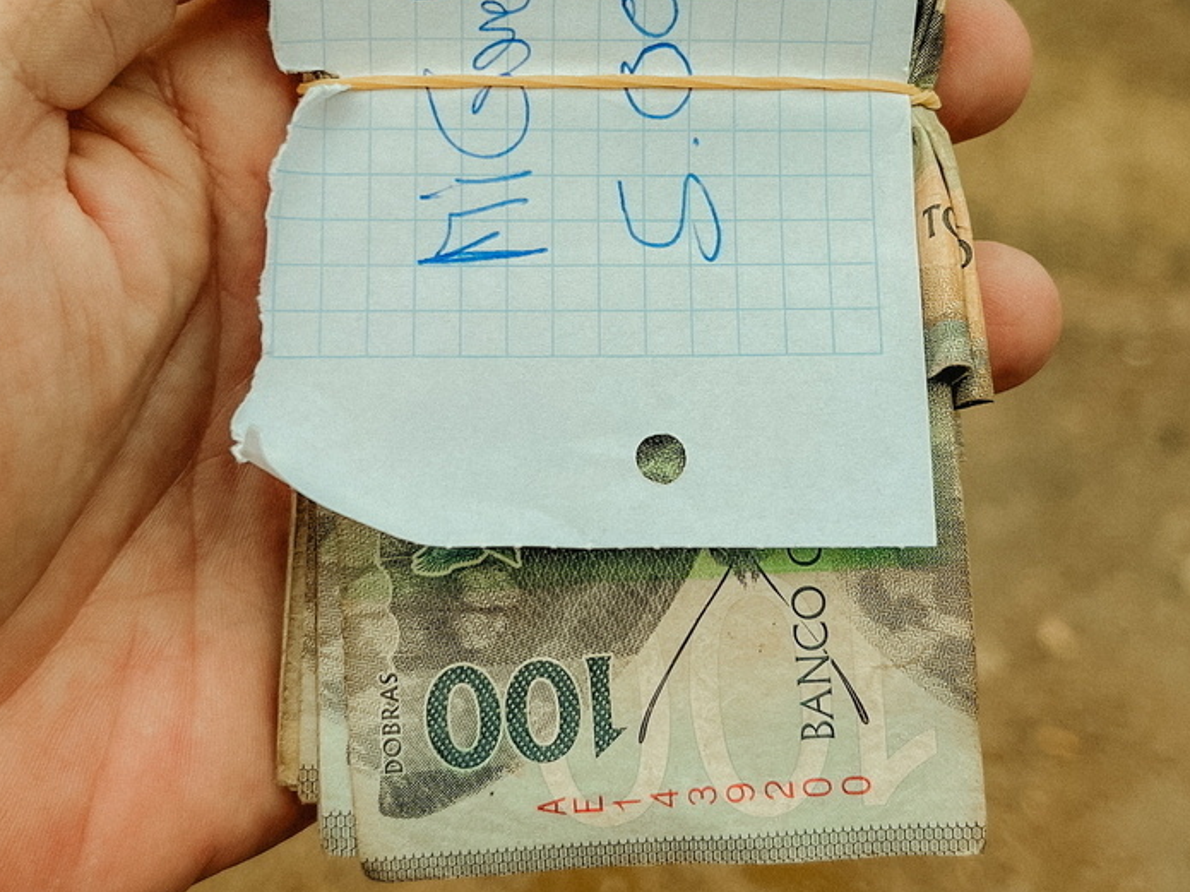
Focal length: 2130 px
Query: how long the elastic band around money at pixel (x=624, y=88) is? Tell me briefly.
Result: I'd guess 2.5 in.
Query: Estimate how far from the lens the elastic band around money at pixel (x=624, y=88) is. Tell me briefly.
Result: It's about 8.3 in away.
